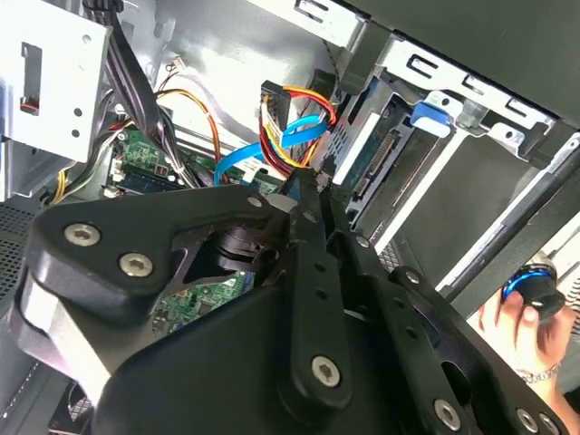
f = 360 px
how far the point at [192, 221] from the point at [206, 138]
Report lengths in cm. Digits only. 24.2
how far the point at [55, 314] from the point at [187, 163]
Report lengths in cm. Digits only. 20.3
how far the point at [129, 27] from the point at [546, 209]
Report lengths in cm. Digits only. 25.3
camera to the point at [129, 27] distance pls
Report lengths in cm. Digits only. 22.2
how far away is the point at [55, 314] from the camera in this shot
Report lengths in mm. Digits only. 64
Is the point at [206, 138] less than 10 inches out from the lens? No.
